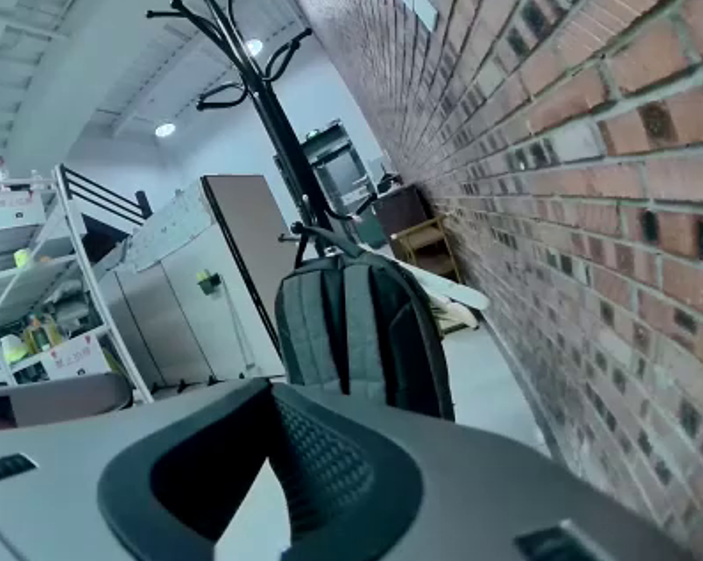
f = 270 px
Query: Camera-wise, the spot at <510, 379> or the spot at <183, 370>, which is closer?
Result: Closer: the spot at <510, 379>
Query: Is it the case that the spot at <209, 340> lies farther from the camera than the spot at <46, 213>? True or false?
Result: True.
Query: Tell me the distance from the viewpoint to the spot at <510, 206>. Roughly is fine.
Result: About 0.7m from the camera.
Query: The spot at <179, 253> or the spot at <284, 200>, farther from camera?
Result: I'd go with the spot at <284, 200>.
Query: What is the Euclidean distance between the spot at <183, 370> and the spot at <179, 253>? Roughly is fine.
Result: About 1.3m, straight-line.
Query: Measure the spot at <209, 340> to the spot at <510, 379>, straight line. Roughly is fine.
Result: Approximately 2.2m.
